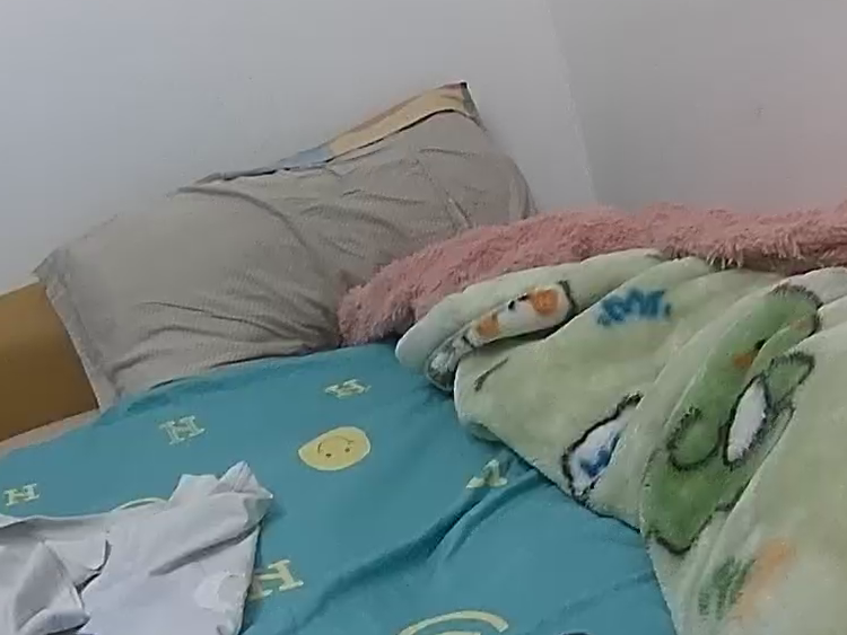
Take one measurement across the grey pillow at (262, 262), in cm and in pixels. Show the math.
Real size ≈ 68.8 cm
Opposite edges: (70, 338), (516, 164)
Apparent size = √((516 − 70)² + (338 − 164)²) = 479 px
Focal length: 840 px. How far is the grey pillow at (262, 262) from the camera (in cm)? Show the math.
Distance from the camera = focal length × real size ÷ apparent size = 840 × 68.8 ÷ 479 = 120.7 cm
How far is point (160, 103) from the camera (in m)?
1.22
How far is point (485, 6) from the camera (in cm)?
122.1
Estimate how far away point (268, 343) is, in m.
1.09
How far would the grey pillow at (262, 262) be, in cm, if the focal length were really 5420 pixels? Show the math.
Distance from the camera = focal length × real size ÷ apparent size = 5420 × 68.8 ÷ 479 = 778.5 cm
